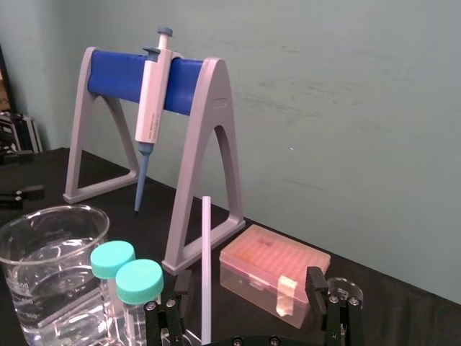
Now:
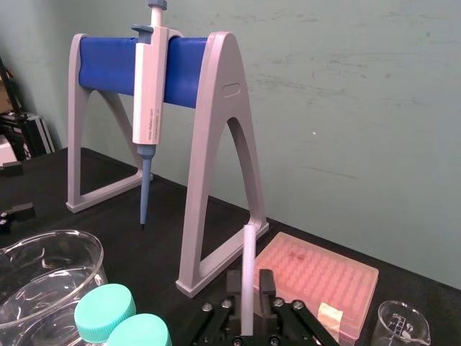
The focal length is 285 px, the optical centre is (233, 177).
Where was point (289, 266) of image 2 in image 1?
[258, 250]
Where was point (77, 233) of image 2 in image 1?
[88, 208]
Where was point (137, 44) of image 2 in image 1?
[146, 61]
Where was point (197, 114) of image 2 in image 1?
[191, 119]
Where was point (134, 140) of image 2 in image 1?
[136, 138]
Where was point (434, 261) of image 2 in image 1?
[391, 268]
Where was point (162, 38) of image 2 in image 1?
[166, 58]
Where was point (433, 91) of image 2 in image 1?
[390, 118]
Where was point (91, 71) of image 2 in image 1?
[100, 79]
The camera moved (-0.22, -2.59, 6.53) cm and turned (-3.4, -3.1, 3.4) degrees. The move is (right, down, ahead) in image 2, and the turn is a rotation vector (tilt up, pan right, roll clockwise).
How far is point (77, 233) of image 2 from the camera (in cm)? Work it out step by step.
Same point in image 1: (88, 208)
Lens distortion: small
With the camera's turn undone = (88, 208) rotated by (3.4, 3.1, -3.4) degrees = (109, 198)
Disparity in y = 198 - 233 = -35 px
Pixels from centre = 198 - 177 = 21 px
Depth = (focal length * move down - pixels from centre * move ahead) / disparity = (285 * (-2.59) - 21 * 6.53) / (-35) = (-738.15 - 137.13) / (-35) = -875.28 / (-35) = 25.0 cm
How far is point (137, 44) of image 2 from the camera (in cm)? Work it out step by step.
Same point in image 1: (146, 61)
Lens distortion: small
With the camera's turn undone = (146, 61) rotated by (3.4, 3.1, -3.4) degrees = (153, 48)
Disparity in x = 153 - 137 = 16 px
Pixels from centre = 153 - 233 = -80 px
Depth = (focal length * move right - pixels from centre * move ahead) / disparity = (285 * (-0.22) - (-80) * 6.53) / 16 = (-62.7 - (-522.4)) / 16 = 459.7 / 16 = 28.7 cm
